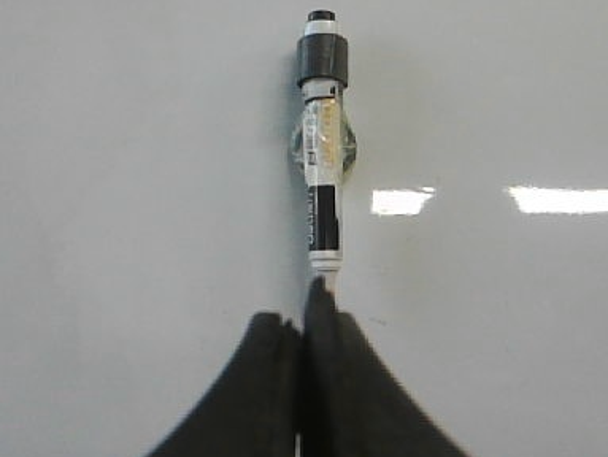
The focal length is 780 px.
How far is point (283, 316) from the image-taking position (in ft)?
1.178

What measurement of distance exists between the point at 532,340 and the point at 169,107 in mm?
200

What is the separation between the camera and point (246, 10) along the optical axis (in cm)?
37.0

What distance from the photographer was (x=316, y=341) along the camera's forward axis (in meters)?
0.115

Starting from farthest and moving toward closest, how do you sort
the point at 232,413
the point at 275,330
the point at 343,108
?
1. the point at 343,108
2. the point at 275,330
3. the point at 232,413

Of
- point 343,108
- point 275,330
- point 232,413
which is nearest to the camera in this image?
point 232,413

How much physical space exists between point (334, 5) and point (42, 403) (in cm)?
23.0

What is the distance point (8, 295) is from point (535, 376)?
0.243 m

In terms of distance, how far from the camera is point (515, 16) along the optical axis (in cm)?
36.6

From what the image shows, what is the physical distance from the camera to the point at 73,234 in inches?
14.37

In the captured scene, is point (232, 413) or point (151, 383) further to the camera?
point (151, 383)

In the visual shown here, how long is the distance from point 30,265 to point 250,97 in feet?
0.422

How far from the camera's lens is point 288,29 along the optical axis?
0.369m

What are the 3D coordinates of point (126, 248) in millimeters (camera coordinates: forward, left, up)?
(364, 83, -9)

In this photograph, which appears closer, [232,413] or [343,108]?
[232,413]

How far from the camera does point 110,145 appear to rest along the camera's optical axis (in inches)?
14.46

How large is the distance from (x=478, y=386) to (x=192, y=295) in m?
0.136

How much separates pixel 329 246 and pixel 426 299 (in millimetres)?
57

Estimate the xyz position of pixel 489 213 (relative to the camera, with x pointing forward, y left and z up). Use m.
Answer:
(0.360, -0.086, 0.007)

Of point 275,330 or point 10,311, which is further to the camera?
point 10,311

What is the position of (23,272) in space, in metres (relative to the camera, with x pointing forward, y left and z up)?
(0.364, 0.130, -0.020)

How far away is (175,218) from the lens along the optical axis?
0.364m

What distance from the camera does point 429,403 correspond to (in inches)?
13.98
